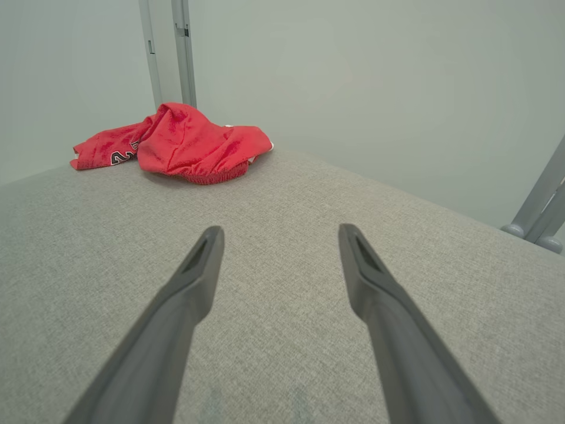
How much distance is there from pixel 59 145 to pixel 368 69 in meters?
0.804

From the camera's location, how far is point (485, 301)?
0.229 m

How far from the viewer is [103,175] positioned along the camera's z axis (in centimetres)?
36.7

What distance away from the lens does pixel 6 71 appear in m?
0.598

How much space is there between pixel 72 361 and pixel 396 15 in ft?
2.278

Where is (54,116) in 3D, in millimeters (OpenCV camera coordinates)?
(-589, -246, 708)

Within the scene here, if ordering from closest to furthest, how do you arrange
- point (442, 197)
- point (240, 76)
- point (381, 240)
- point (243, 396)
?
point (243, 396)
point (381, 240)
point (442, 197)
point (240, 76)

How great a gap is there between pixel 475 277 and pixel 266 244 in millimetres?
182

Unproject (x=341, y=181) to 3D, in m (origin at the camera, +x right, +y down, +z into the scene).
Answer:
(0.079, -0.041, 0.397)

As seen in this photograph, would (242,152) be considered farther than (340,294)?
Yes

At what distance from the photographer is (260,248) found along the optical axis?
259 millimetres

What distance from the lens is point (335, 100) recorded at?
0.695 metres

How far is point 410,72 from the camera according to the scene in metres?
0.577

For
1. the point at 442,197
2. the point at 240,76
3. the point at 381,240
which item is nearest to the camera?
the point at 381,240

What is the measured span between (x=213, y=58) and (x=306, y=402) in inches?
36.66

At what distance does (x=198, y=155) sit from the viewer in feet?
1.120

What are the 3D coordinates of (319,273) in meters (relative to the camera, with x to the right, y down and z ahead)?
(0.030, 0.050, 0.239)

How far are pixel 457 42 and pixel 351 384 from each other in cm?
59.0

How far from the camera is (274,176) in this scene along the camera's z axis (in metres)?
0.382

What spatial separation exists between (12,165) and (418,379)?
3.106 feet

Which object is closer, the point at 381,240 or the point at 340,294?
the point at 340,294

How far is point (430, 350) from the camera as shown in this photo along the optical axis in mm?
62
